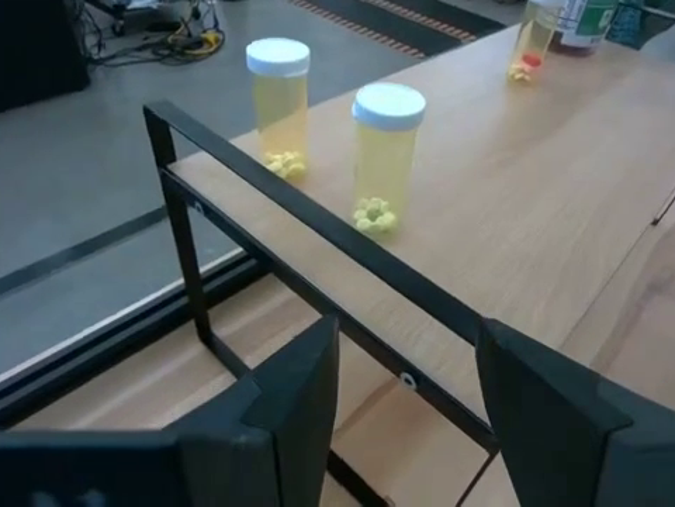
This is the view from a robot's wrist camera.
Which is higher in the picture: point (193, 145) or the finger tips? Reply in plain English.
Point (193, 145) is higher in the picture.
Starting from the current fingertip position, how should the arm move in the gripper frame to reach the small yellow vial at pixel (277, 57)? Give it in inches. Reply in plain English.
1.9 inches to the left, 2.7 inches up and 4.1 inches forward in the hand's frame.
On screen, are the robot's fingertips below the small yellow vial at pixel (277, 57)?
Yes.
